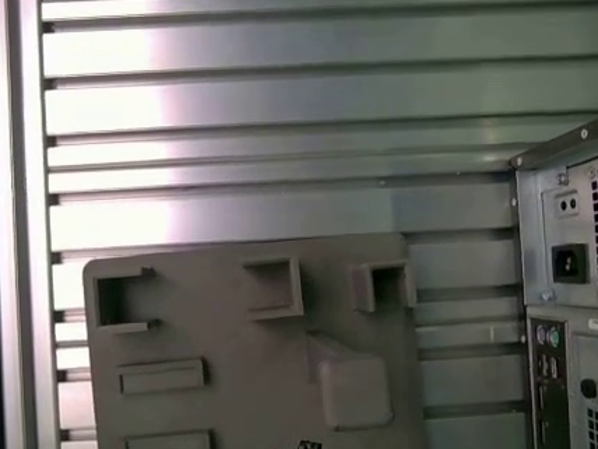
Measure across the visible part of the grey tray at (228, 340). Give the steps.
True span ≈ 21.6 cm
Edges: (94, 406), (419, 379)
Span in pixels = √((419 - 94)² + (406 - 379)²) = 326 px
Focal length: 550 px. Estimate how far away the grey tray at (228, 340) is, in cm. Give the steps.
Depth = focal length × true span / span in pixels = 550 × 21.6 / 326 = 36.4 cm
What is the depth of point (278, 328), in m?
0.368
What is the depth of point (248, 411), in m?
0.365
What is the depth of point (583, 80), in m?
0.384
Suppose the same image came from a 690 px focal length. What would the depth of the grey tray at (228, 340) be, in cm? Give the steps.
Depth = focal length × true span / span in pixels = 690 × 21.6 / 326 = 45.7 cm
